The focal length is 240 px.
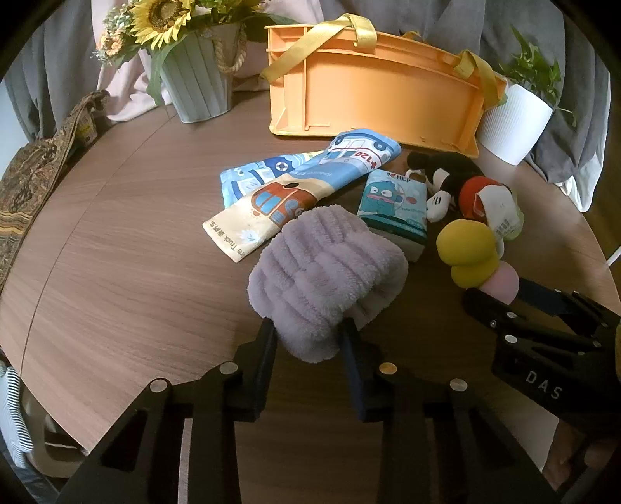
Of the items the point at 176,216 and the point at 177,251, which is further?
the point at 176,216

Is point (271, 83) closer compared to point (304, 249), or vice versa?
point (304, 249)

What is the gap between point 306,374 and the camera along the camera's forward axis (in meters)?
0.122

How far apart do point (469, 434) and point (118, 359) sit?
19.2 centimetres

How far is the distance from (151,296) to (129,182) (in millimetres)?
184

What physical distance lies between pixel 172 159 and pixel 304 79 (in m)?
0.185

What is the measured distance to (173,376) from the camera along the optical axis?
0.116 m

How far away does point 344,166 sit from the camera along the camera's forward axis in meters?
0.173

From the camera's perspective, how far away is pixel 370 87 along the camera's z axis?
19.9 centimetres

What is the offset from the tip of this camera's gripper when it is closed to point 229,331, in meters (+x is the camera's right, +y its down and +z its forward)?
(-0.047, 0.006, 0.004)

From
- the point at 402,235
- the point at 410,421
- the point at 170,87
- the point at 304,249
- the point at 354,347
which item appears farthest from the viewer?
the point at 170,87

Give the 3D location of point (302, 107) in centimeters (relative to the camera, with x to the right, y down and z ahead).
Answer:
(-0.6, -17.0, 22.1)

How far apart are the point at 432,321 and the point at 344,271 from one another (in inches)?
3.35

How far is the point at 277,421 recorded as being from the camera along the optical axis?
0.351 feet

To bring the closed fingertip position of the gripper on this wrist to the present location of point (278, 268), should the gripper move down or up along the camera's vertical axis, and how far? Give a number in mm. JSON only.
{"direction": "up", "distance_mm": 32}

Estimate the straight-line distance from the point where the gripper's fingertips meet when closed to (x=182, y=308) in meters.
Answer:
0.084

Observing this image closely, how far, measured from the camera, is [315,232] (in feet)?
0.374

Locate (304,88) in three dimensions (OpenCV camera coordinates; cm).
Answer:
(-0.3, -18.3, 20.0)

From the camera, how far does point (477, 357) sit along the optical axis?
123mm

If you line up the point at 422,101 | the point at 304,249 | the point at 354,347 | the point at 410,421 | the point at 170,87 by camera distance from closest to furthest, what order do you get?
the point at 410,421
the point at 354,347
the point at 304,249
the point at 422,101
the point at 170,87

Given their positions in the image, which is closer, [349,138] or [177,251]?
[177,251]

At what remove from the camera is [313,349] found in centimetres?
10.3

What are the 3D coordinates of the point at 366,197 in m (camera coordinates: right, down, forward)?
(0.042, -0.047, 0.164)

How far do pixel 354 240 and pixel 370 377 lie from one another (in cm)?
6.0

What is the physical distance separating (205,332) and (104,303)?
0.333ft

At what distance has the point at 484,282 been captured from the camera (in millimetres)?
123

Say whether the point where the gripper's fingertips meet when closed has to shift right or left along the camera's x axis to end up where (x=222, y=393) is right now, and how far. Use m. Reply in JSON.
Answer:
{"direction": "left", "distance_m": 0.027}
